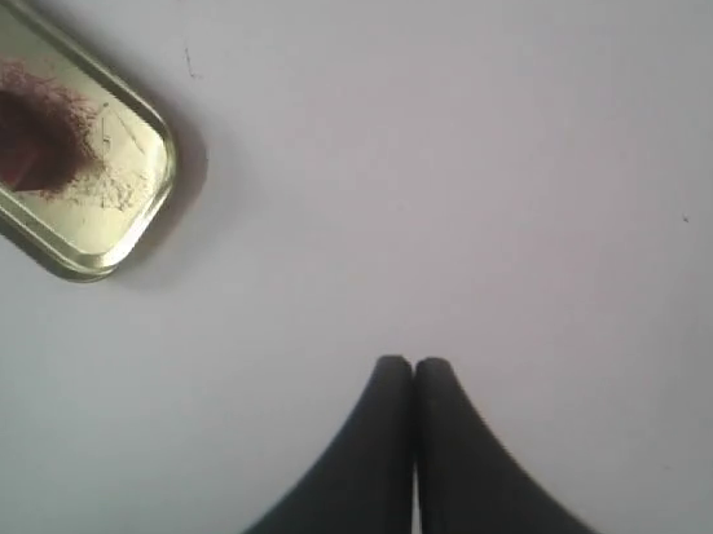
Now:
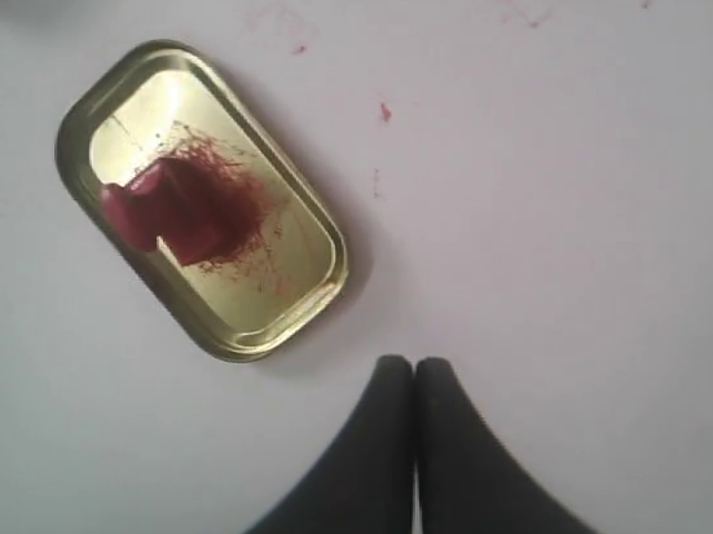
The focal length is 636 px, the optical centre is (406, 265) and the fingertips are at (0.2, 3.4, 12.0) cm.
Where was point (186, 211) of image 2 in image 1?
[9, 139]
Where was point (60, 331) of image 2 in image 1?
out of view
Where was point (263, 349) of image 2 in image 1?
[112, 264]
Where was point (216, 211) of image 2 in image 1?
[39, 132]
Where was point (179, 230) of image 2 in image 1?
[6, 159]
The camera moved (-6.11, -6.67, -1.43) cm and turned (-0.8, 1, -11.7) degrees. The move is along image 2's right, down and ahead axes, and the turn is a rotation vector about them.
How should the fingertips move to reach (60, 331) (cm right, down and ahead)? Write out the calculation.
Same point in image 1: out of view, so can't triangulate
Estimated depth ~ 30.0 cm
Right of the camera ~ -16.1 cm
Down from the camera ~ 3.1 cm
Offset = (right, down, depth) - fingertips = (-16.1, 3.1, 30.0) - (0.2, 3.4, 12.0) = (-16.3, -0.3, 18.0) cm
Between the fingers? no
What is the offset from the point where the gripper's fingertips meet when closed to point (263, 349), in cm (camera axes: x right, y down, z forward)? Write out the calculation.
Same point in image 1: (112, 264)
Lens distortion: small
Corrected for the turn = (112, 264) rotated by (0.8, -1, 11.7) degrees = (106, 194)
Disparity in x = 106 - 263 = -157 px
Pixels from centre = 106 - 406 = -300 px
Depth = (focal length * move right - pixels from centre * move ahead) / disparity = (636 * (-6.11) - (-300) * (-1.43)) / (-157) = (-3885.96 - 429) / (-157) = -4314.96 / (-157) = 27.5 cm
Right of the camera = (x - centre x) * depth / focal length = (263 - 406) * 27.5 / 636 = -6.2 cm
Down from the camera = (y - centre y) * depth / focal length = (349 - 265) * 27.5 / 636 = 3.6 cm
Offset = (right, down, depth) - fingertips = (-6.2, 3.6, 27.5) - (0.2, 3.4, 12.0) = (-6.4, 0.2, 15.5) cm
Between the fingers? no
